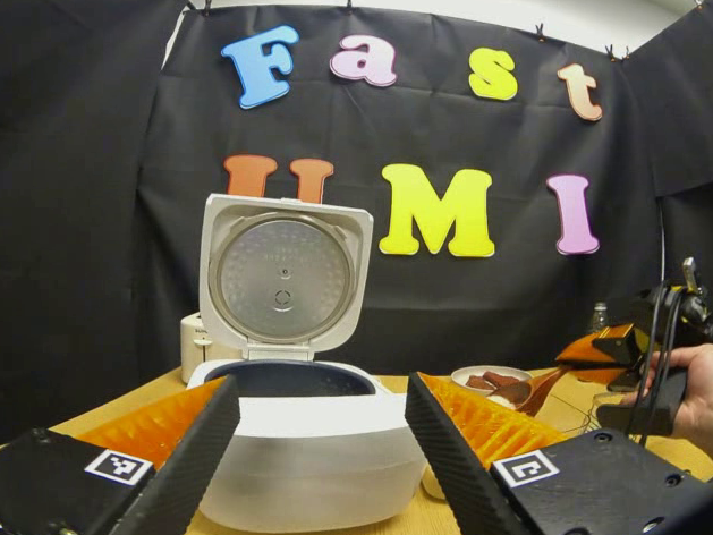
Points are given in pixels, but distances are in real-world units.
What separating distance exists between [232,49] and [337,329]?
1.040 metres

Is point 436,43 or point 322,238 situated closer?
point 322,238

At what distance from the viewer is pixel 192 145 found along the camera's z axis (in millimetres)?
901

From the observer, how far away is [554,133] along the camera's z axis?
926 millimetres

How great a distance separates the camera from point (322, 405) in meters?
0.271

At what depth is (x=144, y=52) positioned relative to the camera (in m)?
0.741

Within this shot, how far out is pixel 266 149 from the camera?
3.088 feet

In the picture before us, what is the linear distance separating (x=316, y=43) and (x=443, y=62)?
0.413 metres

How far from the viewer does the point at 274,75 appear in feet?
3.044

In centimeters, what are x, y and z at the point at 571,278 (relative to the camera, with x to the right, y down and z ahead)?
(63.8, 5.6, 94.0)

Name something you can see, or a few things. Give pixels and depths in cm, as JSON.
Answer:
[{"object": "open rice cooker", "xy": [311, 455], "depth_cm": 21.8}]

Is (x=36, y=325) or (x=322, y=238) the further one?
(x=36, y=325)

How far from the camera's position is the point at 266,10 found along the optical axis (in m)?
0.915

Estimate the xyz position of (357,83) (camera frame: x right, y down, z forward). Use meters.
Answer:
(0.010, -0.613, 0.940)

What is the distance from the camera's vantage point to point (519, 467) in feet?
0.233

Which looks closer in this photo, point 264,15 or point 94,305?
point 94,305

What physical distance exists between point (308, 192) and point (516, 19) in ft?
3.888

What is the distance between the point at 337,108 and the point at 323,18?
415 millimetres
